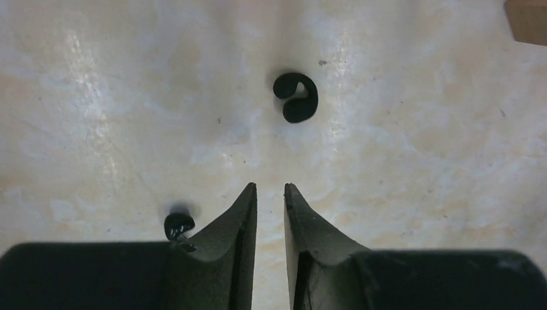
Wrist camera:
Of pixel 368,222 and pixel 503,1, the one in front from the camera's view is pixel 503,1.
Pixel 524,115 sits 19.9 centimetres from the camera.
In camera coordinates, pixel 12,227 has a depth of 17.7 centimetres.
The straight-line distance between pixel 64,19 and pixel 115,176 is 8.3 centimetres.
Comparing how far pixel 64,19 and pixel 129,188 are from the camera, the nearer is pixel 64,19.
By my estimate, pixel 115,176 is 17.3 centimetres from the camera.
